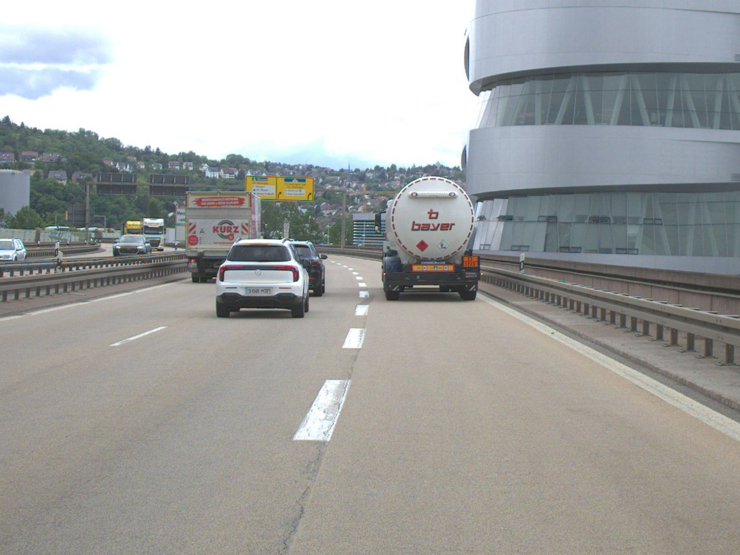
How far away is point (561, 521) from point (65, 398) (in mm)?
8197

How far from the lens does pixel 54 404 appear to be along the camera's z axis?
15731 millimetres

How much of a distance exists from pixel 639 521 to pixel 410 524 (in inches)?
51.4

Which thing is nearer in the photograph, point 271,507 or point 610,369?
point 271,507

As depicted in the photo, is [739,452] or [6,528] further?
[739,452]

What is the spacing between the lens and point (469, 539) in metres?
8.72

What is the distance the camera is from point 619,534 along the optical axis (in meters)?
8.92

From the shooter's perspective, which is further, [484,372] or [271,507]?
[484,372]

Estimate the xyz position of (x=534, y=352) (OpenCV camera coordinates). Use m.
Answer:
(2.34, 1.06, 23.69)

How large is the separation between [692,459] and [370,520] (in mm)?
3591

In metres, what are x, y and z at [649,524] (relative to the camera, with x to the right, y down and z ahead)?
(1.55, 1.36, 9.25)

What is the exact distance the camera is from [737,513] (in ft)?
31.6

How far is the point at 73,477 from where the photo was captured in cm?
1098

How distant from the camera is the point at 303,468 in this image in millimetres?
11471

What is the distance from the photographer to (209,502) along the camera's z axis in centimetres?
996

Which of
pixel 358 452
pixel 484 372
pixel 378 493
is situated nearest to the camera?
pixel 378 493

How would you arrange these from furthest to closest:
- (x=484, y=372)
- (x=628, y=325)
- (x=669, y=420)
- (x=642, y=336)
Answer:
(x=628, y=325), (x=642, y=336), (x=484, y=372), (x=669, y=420)

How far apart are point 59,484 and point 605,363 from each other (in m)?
12.0

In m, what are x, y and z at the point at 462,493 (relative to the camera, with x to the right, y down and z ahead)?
(0.58, 1.34, 10.40)

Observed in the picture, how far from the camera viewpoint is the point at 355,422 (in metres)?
14.4

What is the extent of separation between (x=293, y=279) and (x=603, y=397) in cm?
1732

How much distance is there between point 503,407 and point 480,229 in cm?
2852

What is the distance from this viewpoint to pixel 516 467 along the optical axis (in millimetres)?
11593
